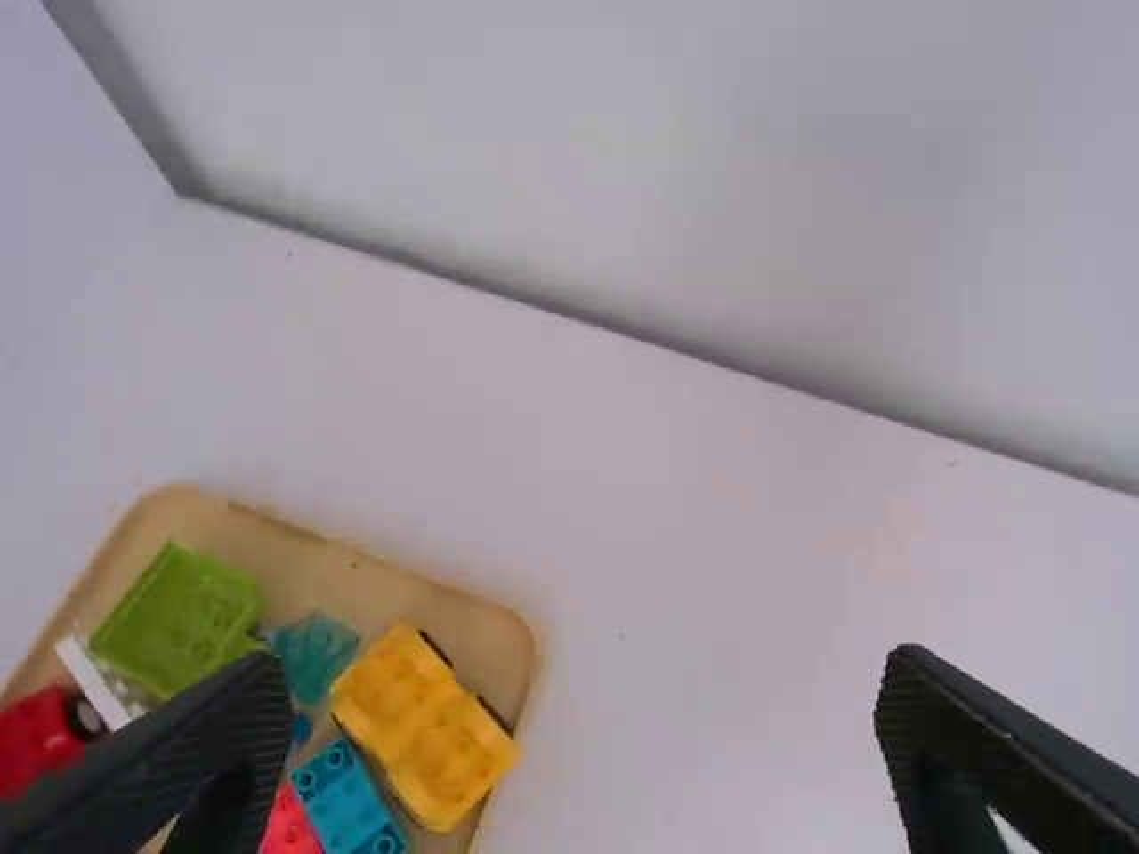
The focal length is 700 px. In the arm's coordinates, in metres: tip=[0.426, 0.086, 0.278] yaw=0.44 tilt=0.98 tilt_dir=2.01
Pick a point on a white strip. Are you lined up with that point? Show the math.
White strip: pixel (100, 684)
Spot straight below the gripper: (580, 791)
Gap right in the picture ~ -0.245 m
Gap up in the picture ~ 0.046 m
Picture right, in the arm's axes = (cos(yaw), sin(yaw)) = (cos(0.44), sin(0.44)) = (0.905, 0.426)
Picture up, in the arm's axes = (-sin(yaw), cos(yaw)) = (-0.426, 0.905)
Move = gap right * picture right + gap up * picture up = -0.245 * (0.905, 0.426) + 0.046 * (-0.426, 0.905) = (-0.241, -0.063) m
Target = tip + move = (0.426, 0.086) + (-0.241, -0.063) = (0.185, 0.023) m
Distance to move = sqrt((-0.241)**2 + (-0.063)**2) = 0.249 m
Lined up (within 0.02 m)? 0.249 >= 0.02, so no
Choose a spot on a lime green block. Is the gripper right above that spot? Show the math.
Lime green block: pixel (180, 620)
Spot straight below the gripper: (580, 791)
Gap right in the picture ~ -0.209 m
Gap up in the picture ~ 0.076 m
Picture right, in the arm's axes = (cos(yaw), sin(yaw)) = (cos(0.44), sin(0.44)) = (0.905, 0.426)
Picture up, in the arm's axes = (-sin(yaw), cos(yaw)) = (-0.426, 0.905)
Move = gap right * picture right + gap up * picture up = -0.209 * (0.905, 0.426) + 0.076 * (-0.426, 0.905) = (-0.222, -0.020) m
Target = tip + move = (0.426, 0.086) + (-0.222, -0.020) = (0.204, 0.066) m
Distance to move = sqrt((-0.222)**2 + (-0.020)**2) = 0.223 m
Lined up (within 0.02 m)? 0.223 >= 0.02, so no
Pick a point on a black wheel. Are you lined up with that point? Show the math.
Black wheel: pixel (84, 717)
Spot straight below the gripper: (580, 791)
Gap right in the picture ~ -0.258 m
Gap up in the picture ~ 0.032 m
Picture right, in the arm's axes = (cos(yaw), sin(yaw)) = (cos(0.44), sin(0.44)) = (0.905, 0.426)
Picture up, in the arm's axes = (-sin(yaw), cos(yaw)) = (-0.426, 0.905)
Move = gap right * picture right + gap up * picture up = -0.258 * (0.905, 0.426) + 0.032 * (-0.426, 0.905) = (-0.247, -0.081) m
Target = tip + move = (0.426, 0.086) + (-0.247, -0.081) = (0.179, 0.005) m
Distance to move = sqrt((-0.247)**2 + (-0.081)**2) = 0.260 m
Lined up (within 0.02 m)? 0.260 >= 0.02, so no
